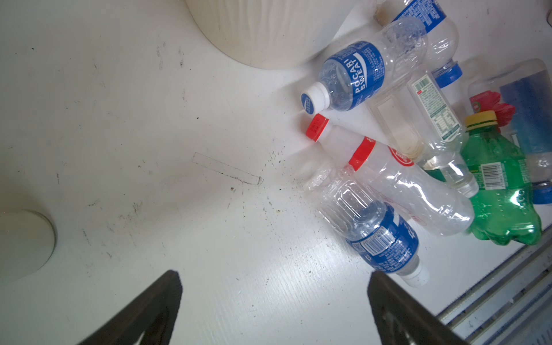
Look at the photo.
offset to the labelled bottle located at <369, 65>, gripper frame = 0.10 metres to the right; 0.09 metres up; 0.17 metres forward.
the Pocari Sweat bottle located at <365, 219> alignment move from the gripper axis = 0.09 metres to the right; 0.04 metres down.
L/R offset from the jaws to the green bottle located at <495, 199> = 0.27 metres to the right.
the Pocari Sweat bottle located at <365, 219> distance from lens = 0.19 metres.
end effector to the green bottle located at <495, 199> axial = 0.13 metres.
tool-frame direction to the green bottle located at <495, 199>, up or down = Down.
